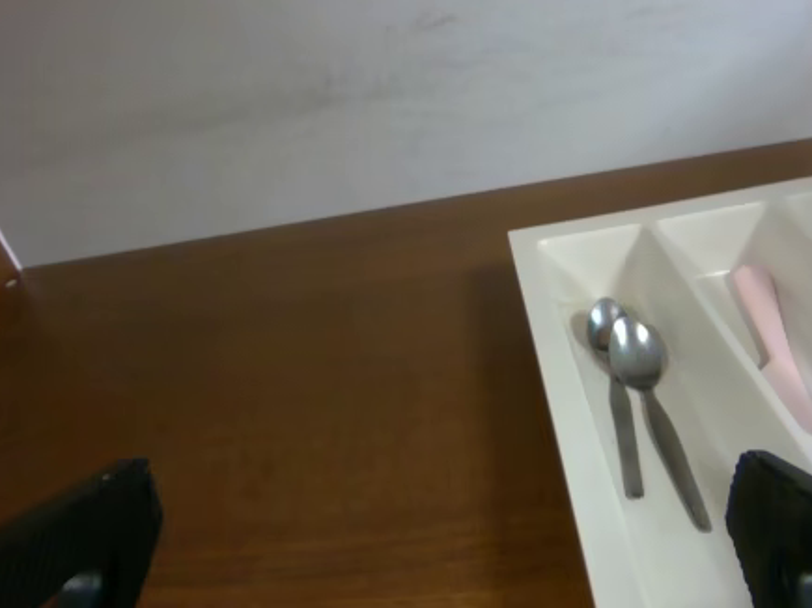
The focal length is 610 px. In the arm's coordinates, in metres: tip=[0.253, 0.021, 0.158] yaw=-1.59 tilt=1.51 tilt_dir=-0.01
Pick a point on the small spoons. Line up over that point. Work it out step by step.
Small spoons: pixel (635, 351)
Spot straight below the gripper: below the image
Error right in the image ≈ 0.080 m
Error up in the image ≈ 0.209 m
Image right, in the arm's axes = (cos(yaw), sin(yaw)) = (cos(-1.59), sin(-1.59)) = (-0.019, -1.000)
Image up, in the arm's axes = (-sin(yaw), cos(yaw)) = (1.000, -0.019)
Move = error right * image right + error up * image up = 0.080 * (-0.019, -1.000) + 0.209 * (1.000, -0.019) = (0.207, -0.084) m
Target = tip + move = (0.253, 0.021) + (0.207, -0.084) = (0.460, -0.063) m
Distance to move = sqrt(0.207^2 + (-0.084)^2) = 0.223 m
Already lined up (within 0.02 m)? 0.223 >= 0.02, so no
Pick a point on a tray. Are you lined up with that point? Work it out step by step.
Tray: pixel (568, 357)
Spot straight below the gripper: below the image
Error right in the image ≈ 0.039 m
Error up in the image ≈ 0.172 m
Image right, in the arm's axes = (cos(yaw), sin(yaw)) = (cos(-1.59), sin(-1.59)) = (-0.019, -1.000)
Image up, in the arm's axes = (-sin(yaw), cos(yaw)) = (1.000, -0.019)
Move = error right * image right + error up * image up = 0.039 * (-0.019, -1.000) + 0.172 * (1.000, -0.019) = (0.171, -0.042) m
Target = tip + move = (0.253, 0.021) + (0.171, -0.042) = (0.424, -0.021) m
Distance to move = sqrt(0.171^2 + (-0.042)^2) = 0.176 m
Lined up (within 0.02 m)? 0.176 >= 0.02, so no
